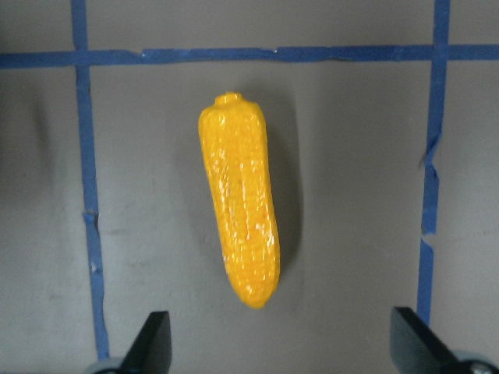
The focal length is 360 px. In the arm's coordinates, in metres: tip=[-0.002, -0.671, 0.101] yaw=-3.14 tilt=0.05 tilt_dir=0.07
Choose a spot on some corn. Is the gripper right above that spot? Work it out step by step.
Corn: pixel (232, 132)
Where the gripper would land: (275, 270)
Offset right in the picture: about -0.024 m
Offset up in the picture: about 0.086 m
Picture right, in the arm's axes = (cos(yaw), sin(yaw)) = (cos(-3.14), sin(-3.14)) = (-1.000, -0.002)
Picture up, in the arm's axes = (-sin(yaw), cos(yaw)) = (0.002, -1.000)
Move = offset right * picture right + offset up * picture up = -0.024 * (-1.000, -0.002) + 0.086 * (0.002, -1.000) = (0.024, -0.086) m
New position = tip + move = (-0.002, -0.671) + (0.024, -0.086) = (0.022, -0.757) m
Distance to move = sqrt(0.024^2 + (-0.086)^2) = 0.089 m
Lined up (within 0.02 m)? 0.089 >= 0.02, so no
